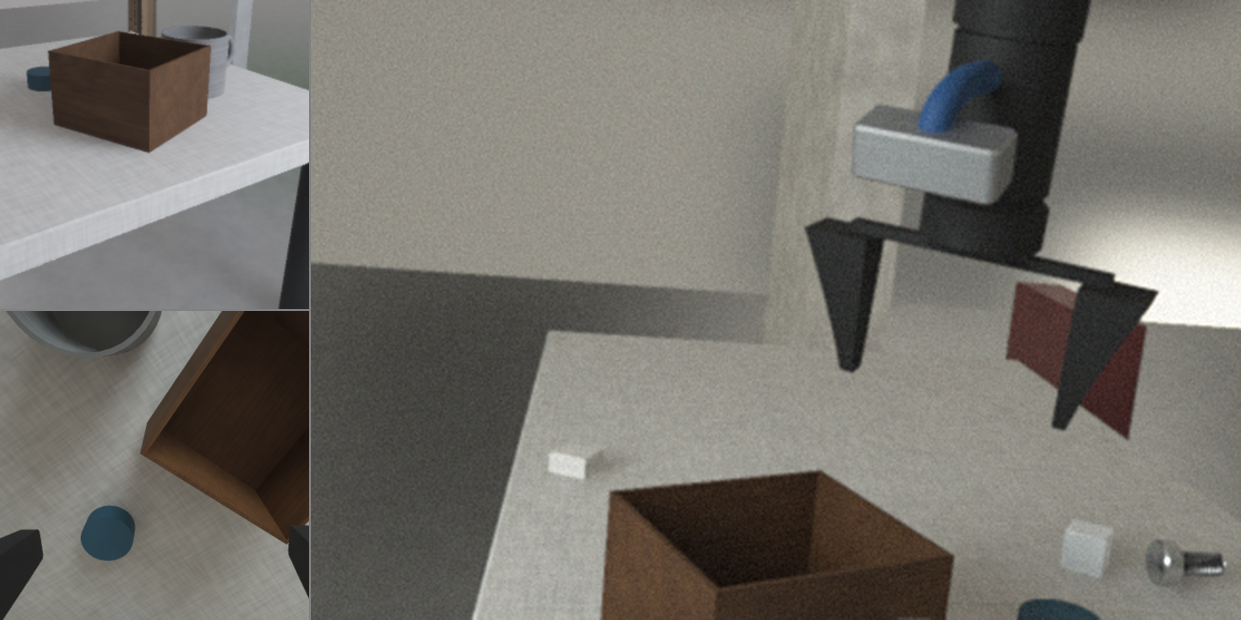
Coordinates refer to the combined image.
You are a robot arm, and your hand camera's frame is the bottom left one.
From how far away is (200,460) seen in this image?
254mm

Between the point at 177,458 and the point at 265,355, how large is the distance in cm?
11.5

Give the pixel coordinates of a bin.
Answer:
[277,413]

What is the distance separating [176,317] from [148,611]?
0.299m

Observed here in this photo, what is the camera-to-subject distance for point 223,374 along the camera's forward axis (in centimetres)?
24.9

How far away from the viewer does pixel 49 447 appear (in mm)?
280

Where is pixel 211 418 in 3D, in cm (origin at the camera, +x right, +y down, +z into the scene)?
(5.0, -4.1, 26.2)

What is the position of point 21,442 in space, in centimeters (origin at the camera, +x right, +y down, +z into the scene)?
(-11.4, -2.0, 27.9)

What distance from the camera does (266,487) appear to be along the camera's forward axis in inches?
10.65

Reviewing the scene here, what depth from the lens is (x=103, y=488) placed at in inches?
11.51

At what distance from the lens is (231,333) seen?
23.7 centimetres

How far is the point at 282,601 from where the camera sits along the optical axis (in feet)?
1.109

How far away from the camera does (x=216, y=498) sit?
0.199 metres

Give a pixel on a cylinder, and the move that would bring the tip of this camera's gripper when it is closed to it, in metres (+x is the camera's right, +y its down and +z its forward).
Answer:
[108,533], offset (-0.045, 0.031, 0.161)
